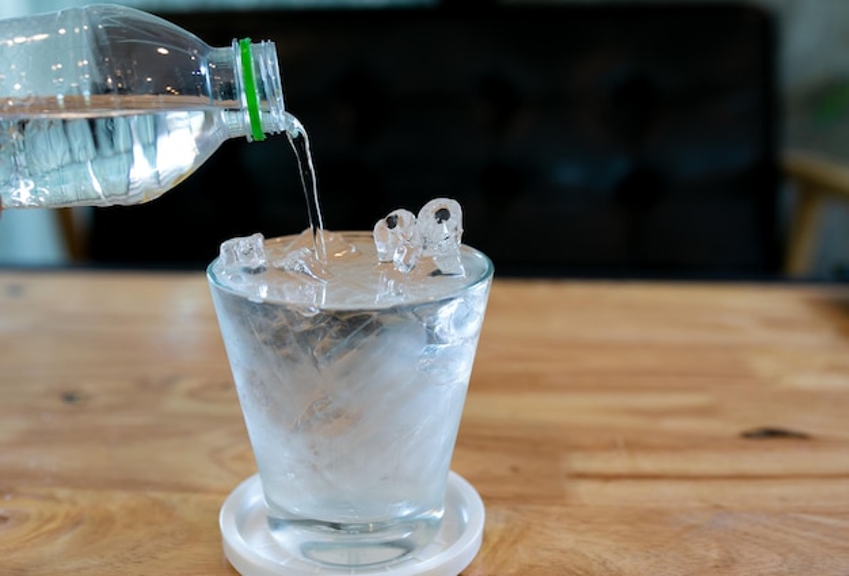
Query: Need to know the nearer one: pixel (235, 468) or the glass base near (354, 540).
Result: glass base near (354, 540)
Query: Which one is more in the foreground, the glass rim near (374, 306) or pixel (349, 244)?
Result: glass rim near (374, 306)
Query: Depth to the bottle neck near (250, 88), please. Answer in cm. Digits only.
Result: 44.0
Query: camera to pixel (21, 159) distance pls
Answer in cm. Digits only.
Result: 47.3
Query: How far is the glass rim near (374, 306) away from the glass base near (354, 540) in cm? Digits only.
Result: 7.7
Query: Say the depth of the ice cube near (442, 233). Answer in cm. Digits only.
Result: 43.2
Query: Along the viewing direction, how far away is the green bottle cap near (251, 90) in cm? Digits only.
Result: 44.0
